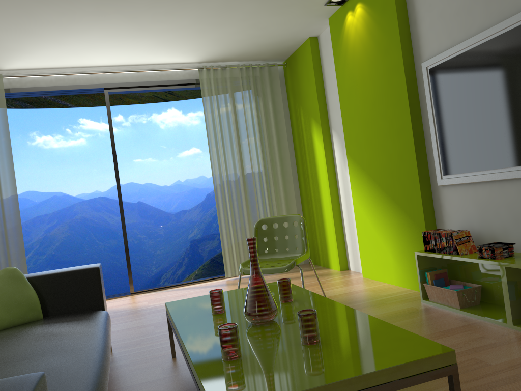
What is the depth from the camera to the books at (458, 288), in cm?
311.0
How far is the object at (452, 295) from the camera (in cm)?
317.2
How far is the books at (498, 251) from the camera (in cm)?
276.5
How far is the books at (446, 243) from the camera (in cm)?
315.6
